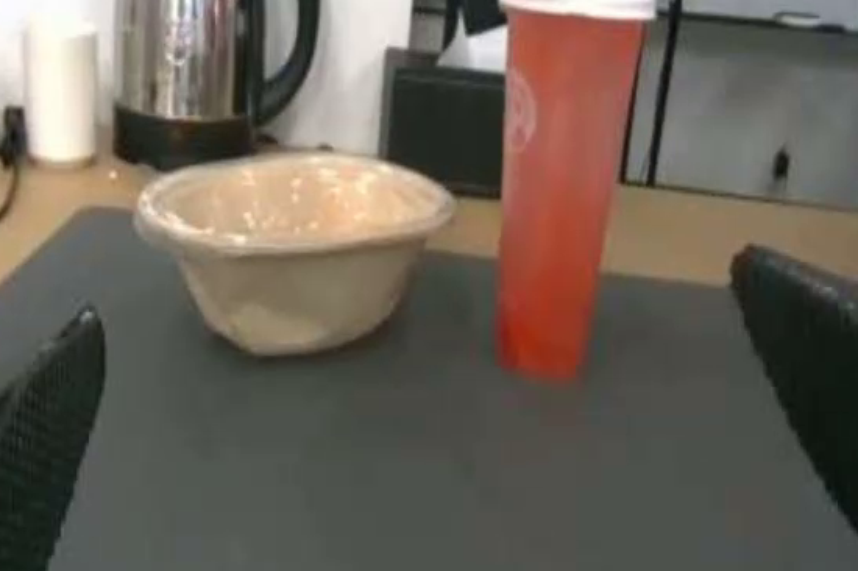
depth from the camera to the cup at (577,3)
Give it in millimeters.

402 mm

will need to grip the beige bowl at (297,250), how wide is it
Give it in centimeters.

14.6 cm

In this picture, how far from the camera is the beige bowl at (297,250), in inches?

16.0 in

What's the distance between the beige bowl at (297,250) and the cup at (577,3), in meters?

0.176 m

